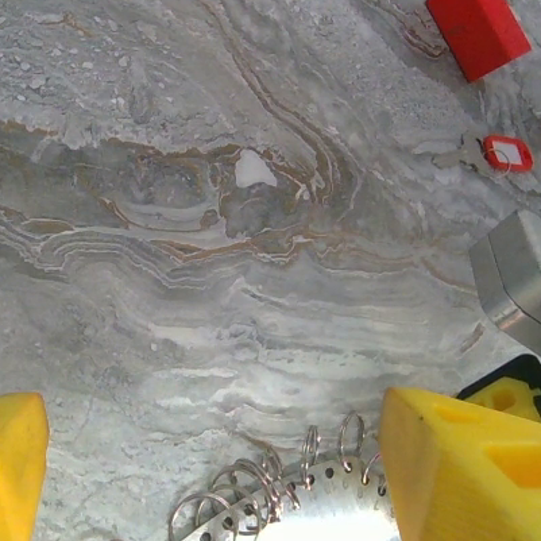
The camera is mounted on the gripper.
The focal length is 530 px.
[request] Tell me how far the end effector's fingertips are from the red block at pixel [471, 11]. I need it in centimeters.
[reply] 31.8
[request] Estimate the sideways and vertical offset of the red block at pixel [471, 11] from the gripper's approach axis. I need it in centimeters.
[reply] 15.7 right, then 4.9 up
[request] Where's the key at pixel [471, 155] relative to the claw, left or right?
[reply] right
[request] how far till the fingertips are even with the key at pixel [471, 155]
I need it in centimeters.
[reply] 23.1
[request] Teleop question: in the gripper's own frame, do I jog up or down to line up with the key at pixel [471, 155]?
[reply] down
